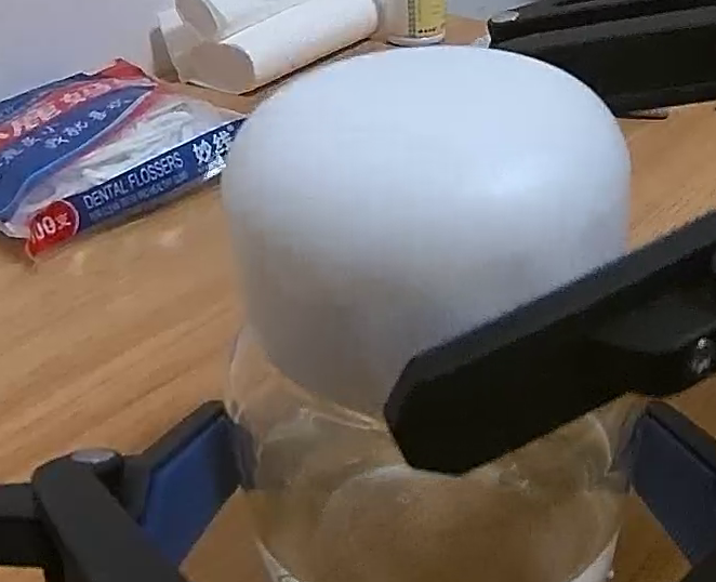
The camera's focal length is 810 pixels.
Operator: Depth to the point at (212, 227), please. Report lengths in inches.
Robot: Around 12.7 in.
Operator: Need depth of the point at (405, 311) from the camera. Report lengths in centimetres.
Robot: The camera is 10.0 cm from the point at (405, 311).
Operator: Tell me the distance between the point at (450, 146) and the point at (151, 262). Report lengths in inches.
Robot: That's roughly 8.8 in.
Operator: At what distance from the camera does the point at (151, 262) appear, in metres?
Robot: 0.304 m.
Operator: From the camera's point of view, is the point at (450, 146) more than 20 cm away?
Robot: No
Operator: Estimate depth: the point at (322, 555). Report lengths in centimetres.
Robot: It's about 12.3 cm away.
